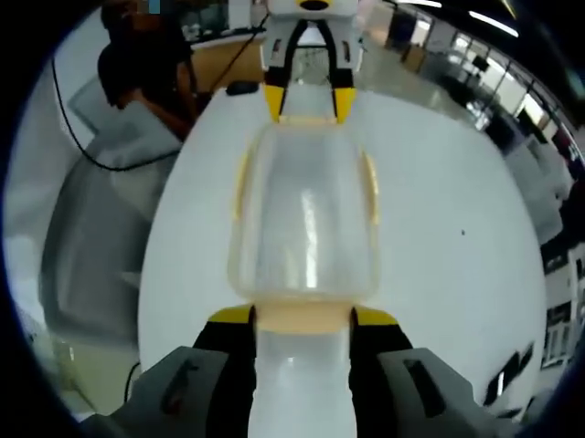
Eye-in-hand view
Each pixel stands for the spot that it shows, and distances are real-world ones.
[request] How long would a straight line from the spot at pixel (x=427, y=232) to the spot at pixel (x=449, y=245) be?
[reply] Roughly 57 mm.
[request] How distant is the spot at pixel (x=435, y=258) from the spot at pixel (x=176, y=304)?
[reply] Roughly 405 mm.
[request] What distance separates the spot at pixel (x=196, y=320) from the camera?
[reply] Roughly 208 mm.
